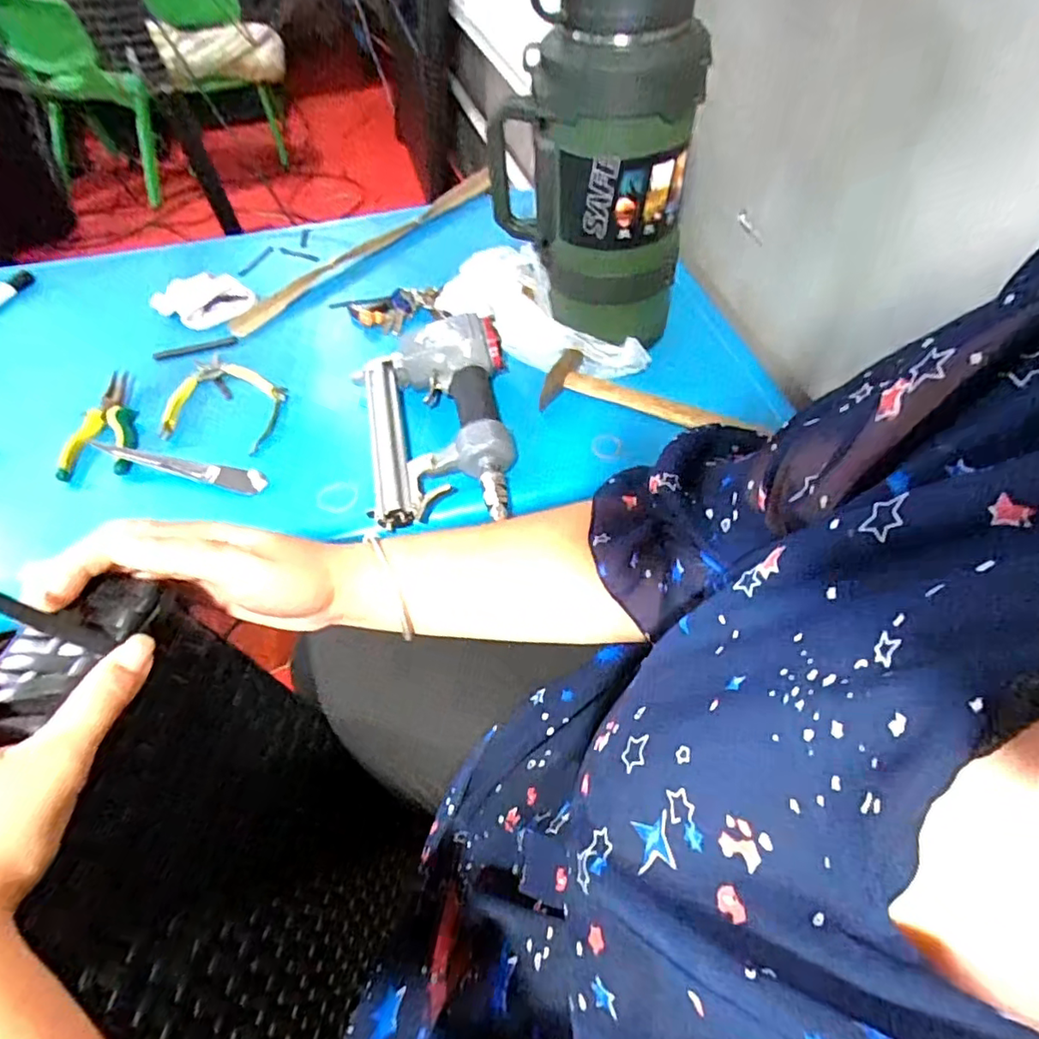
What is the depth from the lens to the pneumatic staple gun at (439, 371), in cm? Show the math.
Edges: (421, 328), (421, 521)
Physical size across the view ≈ 19.4 cm
Size in pixels = 521 - 328 = 193 px
Focal length ≈ 570 px
Depth = focal length × physical size / size in pixels = 570 × 19.4 / 193 = 57.3 cm
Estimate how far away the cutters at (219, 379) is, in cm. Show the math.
Edges: (169, 397), (279, 415)
Physical size across the view ≈ 12.4 cm
Size in pixels = √((279 - 169)² + (415 - 397)²) = 111 px
Depth = focal length × physical size / size in pixels = 570 × 12.4 / 111 = 63.7 cm
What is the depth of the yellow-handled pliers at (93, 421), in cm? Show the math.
Edges: (128, 375), (59, 480)
Physical size across the view ≈ 13.3 cm
Size in pixels = √((128 - 59)² + (480 - 375)²) = 126 px
Depth = focal length × physical size / size in pixels = 570 × 13.3 / 126 = 60.2 cm
